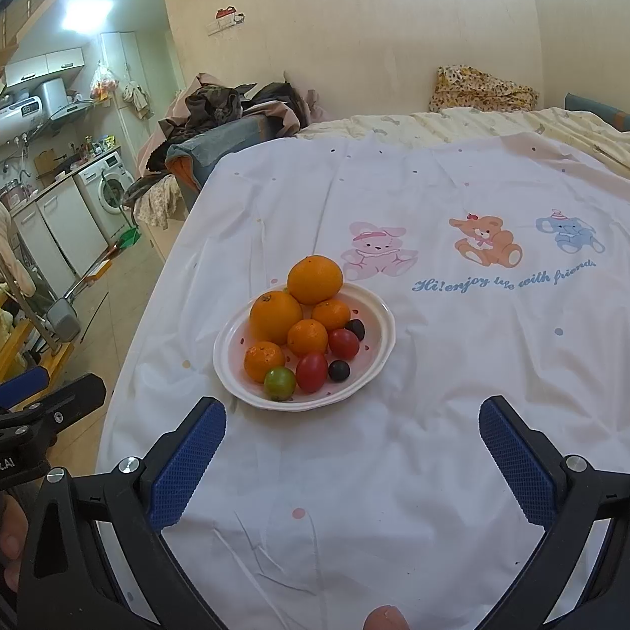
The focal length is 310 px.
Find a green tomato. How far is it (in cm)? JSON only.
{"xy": [279, 383], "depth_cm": 27.6}
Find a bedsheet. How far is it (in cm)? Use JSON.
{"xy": [489, 359], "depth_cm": 28.1}
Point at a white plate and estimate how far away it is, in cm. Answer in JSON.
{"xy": [379, 349], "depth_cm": 30.7}
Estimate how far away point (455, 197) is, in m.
0.532
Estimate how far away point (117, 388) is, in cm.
33.3
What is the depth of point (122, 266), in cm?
178.5
